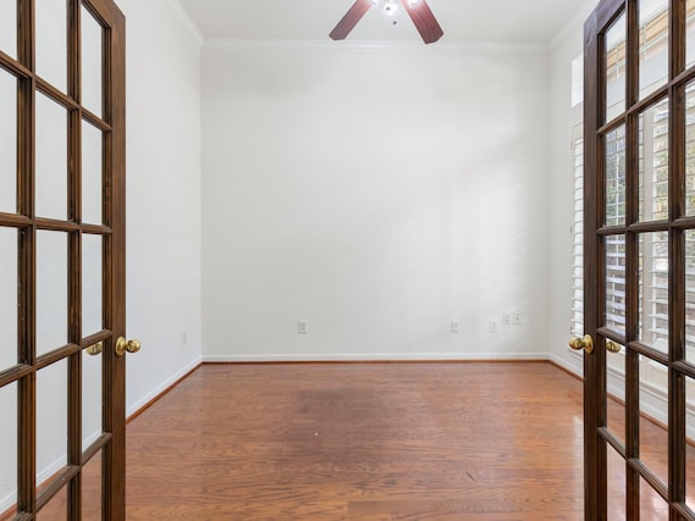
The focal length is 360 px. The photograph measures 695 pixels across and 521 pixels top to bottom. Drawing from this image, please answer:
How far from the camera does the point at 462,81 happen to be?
3.50 meters

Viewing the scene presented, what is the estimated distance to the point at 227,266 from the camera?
3544mm

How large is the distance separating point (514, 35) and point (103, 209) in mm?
3782

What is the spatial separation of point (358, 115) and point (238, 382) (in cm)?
269

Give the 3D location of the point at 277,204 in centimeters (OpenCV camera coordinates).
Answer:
(-68, -55, 353)

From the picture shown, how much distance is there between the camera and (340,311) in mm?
3552

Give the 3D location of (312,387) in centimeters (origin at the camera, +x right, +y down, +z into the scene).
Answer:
(-28, 103, 291)

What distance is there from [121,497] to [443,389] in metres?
2.25

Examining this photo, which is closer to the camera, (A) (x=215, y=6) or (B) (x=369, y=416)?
(B) (x=369, y=416)

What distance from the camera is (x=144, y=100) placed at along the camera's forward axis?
2.55 metres

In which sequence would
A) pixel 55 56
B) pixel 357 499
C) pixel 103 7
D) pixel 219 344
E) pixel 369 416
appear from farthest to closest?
1. pixel 219 344
2. pixel 369 416
3. pixel 357 499
4. pixel 103 7
5. pixel 55 56

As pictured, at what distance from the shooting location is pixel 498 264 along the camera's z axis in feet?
11.5

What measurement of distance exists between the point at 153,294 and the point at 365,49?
9.54 feet

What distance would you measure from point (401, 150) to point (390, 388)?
7.27 ft

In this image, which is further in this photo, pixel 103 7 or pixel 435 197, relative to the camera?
pixel 435 197

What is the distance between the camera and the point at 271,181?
11.6ft

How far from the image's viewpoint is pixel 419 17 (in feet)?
6.91

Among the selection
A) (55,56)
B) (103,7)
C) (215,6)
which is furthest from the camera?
(215,6)

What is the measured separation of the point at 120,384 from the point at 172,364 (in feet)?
6.66

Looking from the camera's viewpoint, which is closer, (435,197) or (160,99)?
(160,99)

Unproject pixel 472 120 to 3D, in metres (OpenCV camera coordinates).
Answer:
(1.23, -1.38, 3.50)

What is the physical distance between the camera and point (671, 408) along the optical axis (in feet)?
2.73

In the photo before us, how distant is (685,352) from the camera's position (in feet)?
2.62
